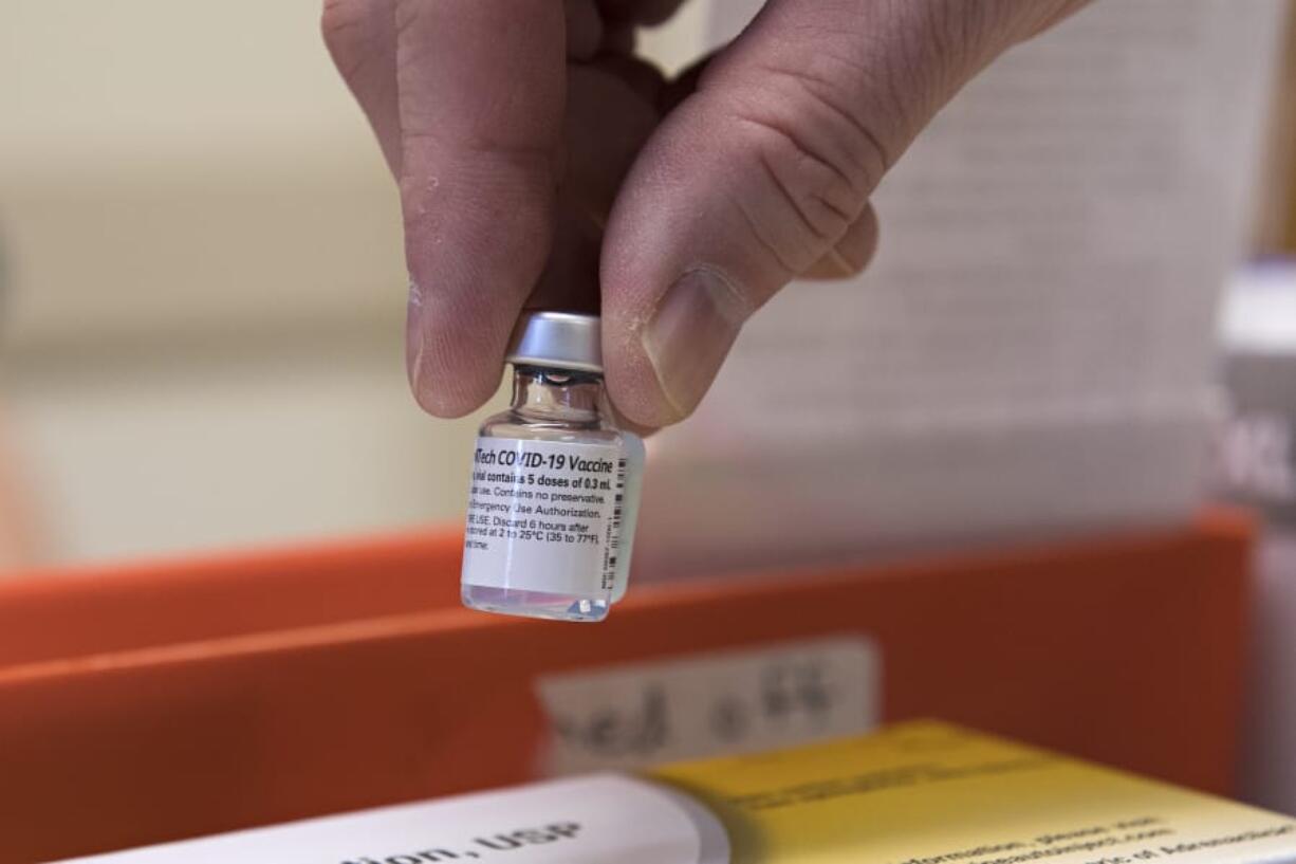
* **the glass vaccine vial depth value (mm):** 274
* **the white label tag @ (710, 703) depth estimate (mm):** 357
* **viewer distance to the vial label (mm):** 273
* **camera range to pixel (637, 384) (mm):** 274
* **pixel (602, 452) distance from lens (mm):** 275
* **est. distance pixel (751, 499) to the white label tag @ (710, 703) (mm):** 40
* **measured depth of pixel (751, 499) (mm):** 382
